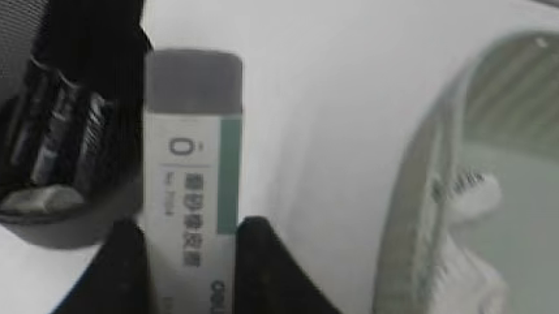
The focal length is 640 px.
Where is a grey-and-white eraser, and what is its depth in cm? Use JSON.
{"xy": [192, 86], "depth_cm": 10.3}
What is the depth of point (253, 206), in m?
0.298
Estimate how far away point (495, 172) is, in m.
0.301
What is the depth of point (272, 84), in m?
0.314
